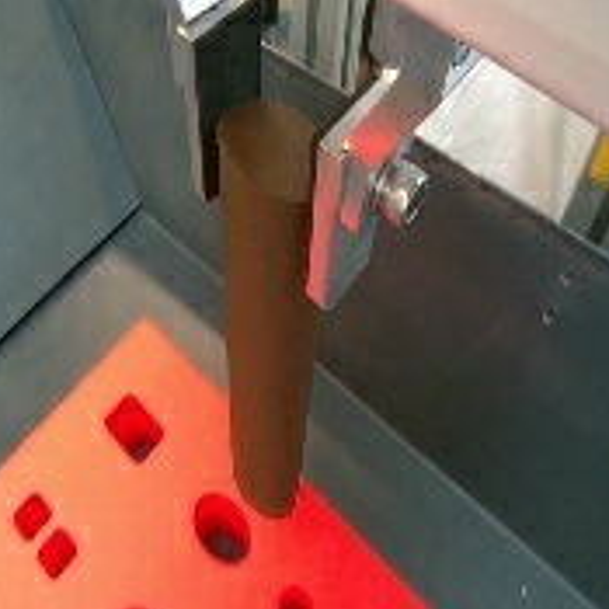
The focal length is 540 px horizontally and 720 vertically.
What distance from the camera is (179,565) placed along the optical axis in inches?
11.36

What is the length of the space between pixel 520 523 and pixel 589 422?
0.075 metres

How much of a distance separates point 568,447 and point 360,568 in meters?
0.132

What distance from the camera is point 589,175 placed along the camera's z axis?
0.319 meters

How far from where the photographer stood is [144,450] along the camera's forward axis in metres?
0.360

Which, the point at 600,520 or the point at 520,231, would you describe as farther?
the point at 600,520

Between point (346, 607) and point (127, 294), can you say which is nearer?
point (346, 607)

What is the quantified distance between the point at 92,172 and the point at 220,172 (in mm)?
360

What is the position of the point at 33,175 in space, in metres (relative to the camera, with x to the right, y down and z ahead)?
(-0.225, -0.080, 0.431)

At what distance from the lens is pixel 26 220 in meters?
0.424

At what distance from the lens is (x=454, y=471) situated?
1.233ft

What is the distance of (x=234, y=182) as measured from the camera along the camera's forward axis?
5.37 inches

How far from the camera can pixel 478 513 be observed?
0.369 meters

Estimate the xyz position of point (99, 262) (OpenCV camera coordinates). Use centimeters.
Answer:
(-17.7, -2.7, 45.3)

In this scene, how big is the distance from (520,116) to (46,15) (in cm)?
40.9

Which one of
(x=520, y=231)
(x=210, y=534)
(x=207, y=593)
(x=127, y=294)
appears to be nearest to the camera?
(x=207, y=593)

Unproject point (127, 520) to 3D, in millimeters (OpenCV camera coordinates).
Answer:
(-101, 93, 298)

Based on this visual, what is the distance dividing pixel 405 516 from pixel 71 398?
0.226 m

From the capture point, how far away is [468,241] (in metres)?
0.322

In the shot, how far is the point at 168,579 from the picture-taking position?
0.935 ft

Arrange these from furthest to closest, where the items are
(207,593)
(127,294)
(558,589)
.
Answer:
(127,294) > (558,589) > (207,593)

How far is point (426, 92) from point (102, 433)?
0.278 meters
